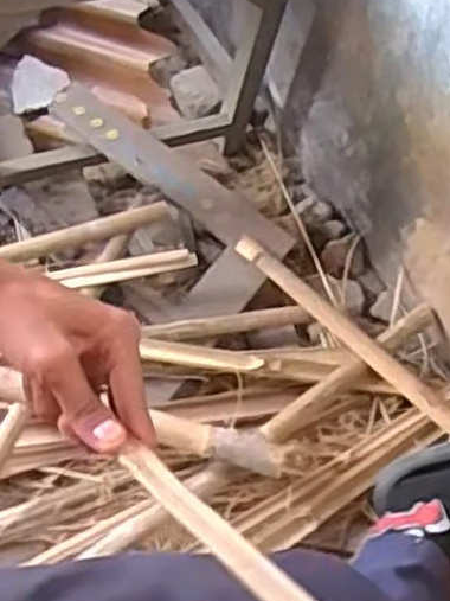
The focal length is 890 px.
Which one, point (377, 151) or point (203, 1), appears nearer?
point (377, 151)

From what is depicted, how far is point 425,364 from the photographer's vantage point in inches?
46.21

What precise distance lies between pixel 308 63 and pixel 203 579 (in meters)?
0.832

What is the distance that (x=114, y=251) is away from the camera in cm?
111.6

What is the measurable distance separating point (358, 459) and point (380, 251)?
28.8cm

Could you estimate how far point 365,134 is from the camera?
1144 mm

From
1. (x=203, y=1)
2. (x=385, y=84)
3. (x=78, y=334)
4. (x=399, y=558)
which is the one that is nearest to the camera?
(x=78, y=334)

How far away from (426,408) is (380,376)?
63mm

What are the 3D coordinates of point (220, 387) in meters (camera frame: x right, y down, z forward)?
(-0.006, 0.101, 1.074)

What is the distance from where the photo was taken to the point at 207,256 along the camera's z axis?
1.215 m

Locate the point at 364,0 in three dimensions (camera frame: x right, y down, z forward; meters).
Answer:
(0.166, -0.355, 1.035)

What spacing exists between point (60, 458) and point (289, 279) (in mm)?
364

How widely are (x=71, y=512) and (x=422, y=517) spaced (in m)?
0.363

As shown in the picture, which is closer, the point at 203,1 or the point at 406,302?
the point at 406,302

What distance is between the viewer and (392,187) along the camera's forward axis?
112.3 centimetres

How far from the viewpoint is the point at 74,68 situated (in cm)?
135.4

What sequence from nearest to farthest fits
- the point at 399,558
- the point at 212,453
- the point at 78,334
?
the point at 78,334, the point at 399,558, the point at 212,453

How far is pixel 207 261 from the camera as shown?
47.49 inches

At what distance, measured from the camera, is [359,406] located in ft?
3.585

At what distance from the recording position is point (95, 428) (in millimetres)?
512

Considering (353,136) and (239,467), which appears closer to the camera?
(239,467)

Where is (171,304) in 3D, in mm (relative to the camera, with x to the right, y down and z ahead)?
(-68, 4, 1127)
